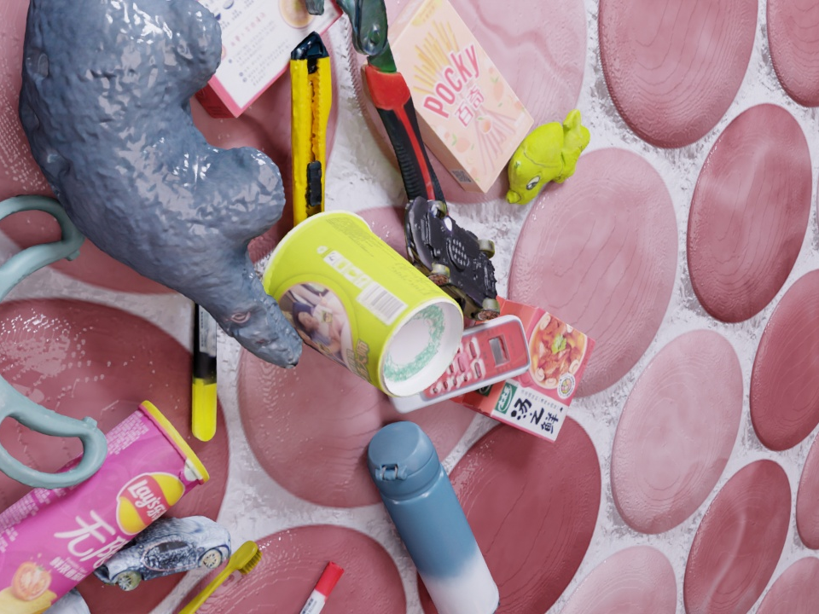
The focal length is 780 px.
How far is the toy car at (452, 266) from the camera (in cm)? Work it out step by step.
Edge pixels: (405, 213), (500, 308)
True span: about 11.2 cm
Span in the image = sqrt((500 - 405)^2 + (308 - 213)^2) = 134 px
Depth = focal length * true span / span in the image = 780 * 11.2 / 134 = 65.2 cm
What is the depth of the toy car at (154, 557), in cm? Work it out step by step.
Edge pixels: (93, 571), (230, 536)
True span: about 10.3 cm
Span in the image = sqrt((230 - 93)^2 + (571 - 536)^2) = 141 px
Depth = focal length * true span / span in the image = 780 * 10.3 / 141 = 57.0 cm
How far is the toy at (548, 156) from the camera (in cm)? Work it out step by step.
Edge pixels: (507, 180), (589, 131)
True span: about 8.7 cm
Span in the image = sqrt((589 - 507)^2 + (180 - 131)^2) = 96 px
Depth = focal length * true span / span in the image = 780 * 8.7 / 96 = 70.7 cm
